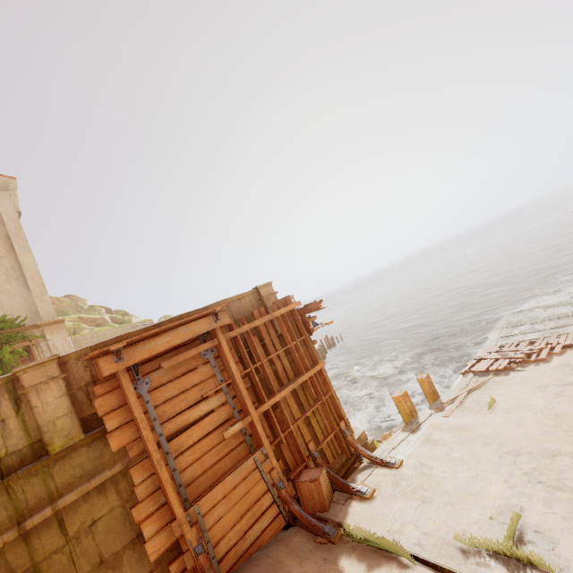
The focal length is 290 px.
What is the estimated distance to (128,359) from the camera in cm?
516

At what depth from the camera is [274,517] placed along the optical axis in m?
5.94

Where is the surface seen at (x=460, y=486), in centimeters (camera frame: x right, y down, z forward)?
(342, 393, 562)

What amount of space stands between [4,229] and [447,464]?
21572 mm

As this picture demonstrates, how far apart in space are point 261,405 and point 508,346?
14646 mm

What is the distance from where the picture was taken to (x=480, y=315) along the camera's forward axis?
2644cm

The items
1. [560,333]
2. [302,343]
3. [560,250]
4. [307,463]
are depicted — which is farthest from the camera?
[560,250]

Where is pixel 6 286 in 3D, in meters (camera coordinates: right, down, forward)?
(-13.85, -0.02, 14.19)

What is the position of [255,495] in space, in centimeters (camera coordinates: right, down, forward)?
(-63, 427, 586)

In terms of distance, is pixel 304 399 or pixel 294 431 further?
pixel 304 399

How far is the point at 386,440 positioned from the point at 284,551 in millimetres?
4373

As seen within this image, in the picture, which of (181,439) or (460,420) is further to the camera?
(460,420)

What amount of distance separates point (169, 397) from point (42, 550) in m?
2.57

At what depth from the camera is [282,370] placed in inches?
301

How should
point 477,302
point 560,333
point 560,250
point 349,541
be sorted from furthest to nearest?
point 560,250 > point 477,302 > point 560,333 > point 349,541

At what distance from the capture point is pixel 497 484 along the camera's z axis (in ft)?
17.6

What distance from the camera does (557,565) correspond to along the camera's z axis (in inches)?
145

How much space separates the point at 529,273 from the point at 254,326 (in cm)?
3908

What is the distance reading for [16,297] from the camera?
14320 mm

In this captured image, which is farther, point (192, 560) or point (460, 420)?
point (460, 420)

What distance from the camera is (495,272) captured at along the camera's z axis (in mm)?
42469

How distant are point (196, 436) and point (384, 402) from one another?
14.5 m

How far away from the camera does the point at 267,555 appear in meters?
5.27
